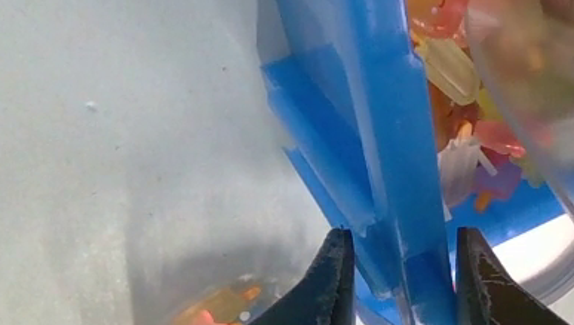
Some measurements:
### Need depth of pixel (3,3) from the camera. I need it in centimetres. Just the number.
19.0

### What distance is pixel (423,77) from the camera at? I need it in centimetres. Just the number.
10.6

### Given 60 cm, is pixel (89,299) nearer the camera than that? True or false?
True.

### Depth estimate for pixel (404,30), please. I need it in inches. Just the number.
4.0

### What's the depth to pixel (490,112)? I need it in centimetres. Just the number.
20.4

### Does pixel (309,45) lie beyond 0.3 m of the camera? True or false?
False.

